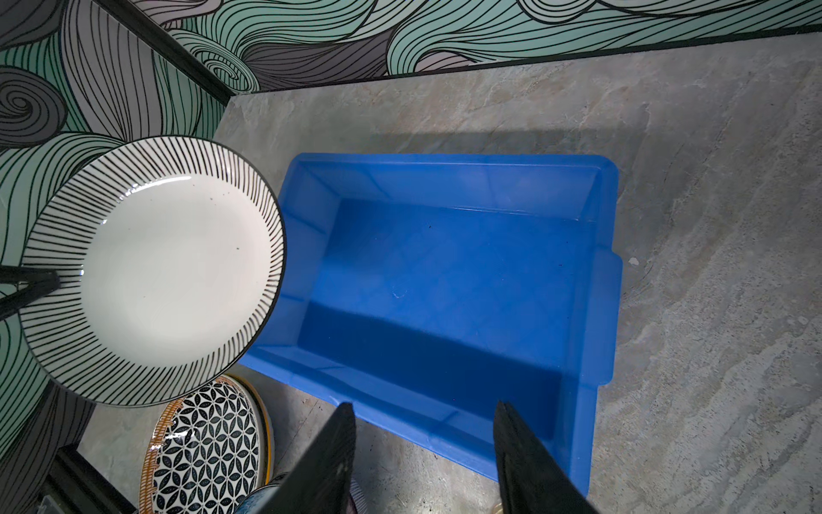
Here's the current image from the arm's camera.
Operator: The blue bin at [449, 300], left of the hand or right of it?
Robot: right
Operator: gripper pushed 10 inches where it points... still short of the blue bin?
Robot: no
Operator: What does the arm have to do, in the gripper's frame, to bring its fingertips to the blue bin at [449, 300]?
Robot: right by 1.4 inches, down by 4.5 inches and forward by 8.6 inches
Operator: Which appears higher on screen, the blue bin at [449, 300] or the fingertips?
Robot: the blue bin at [449, 300]
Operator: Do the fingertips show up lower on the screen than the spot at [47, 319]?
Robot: yes
